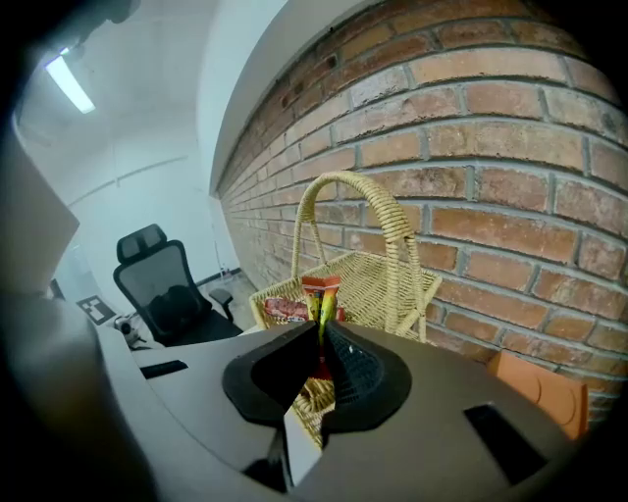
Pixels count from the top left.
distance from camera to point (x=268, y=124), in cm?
Point (x=268, y=124) sits about 42.2 centimeters away.

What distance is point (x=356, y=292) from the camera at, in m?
0.208 meters.

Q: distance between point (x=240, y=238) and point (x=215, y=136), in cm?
Looks like 112.6 centimeters.

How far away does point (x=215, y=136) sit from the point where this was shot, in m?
Around 0.519 meters.

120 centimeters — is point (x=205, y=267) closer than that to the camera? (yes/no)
no

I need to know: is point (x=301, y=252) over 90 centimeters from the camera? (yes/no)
no

